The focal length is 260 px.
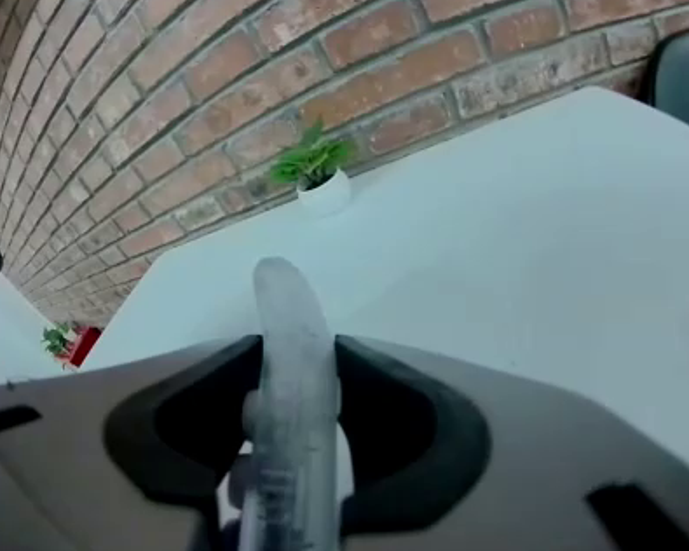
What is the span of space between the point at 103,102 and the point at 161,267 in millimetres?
310

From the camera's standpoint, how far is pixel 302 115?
0.911ft

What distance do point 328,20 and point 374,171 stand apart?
0.629 feet

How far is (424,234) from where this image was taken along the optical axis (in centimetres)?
23.2

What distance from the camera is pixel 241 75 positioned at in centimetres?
23.7

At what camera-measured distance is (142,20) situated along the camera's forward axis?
0.544 feet

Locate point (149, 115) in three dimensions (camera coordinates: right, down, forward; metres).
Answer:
(-0.281, -0.220, 0.266)

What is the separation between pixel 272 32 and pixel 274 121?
0.11 metres

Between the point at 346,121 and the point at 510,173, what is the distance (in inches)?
7.55

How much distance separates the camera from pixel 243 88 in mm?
249

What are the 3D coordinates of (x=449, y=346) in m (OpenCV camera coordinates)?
(0.067, 0.047, 0.172)

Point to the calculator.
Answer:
(286,429)

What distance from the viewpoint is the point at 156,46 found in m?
0.20

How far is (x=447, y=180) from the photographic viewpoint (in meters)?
0.26

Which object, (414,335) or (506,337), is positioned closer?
(506,337)

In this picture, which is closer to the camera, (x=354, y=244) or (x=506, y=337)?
(x=506, y=337)

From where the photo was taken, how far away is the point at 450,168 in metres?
0.27
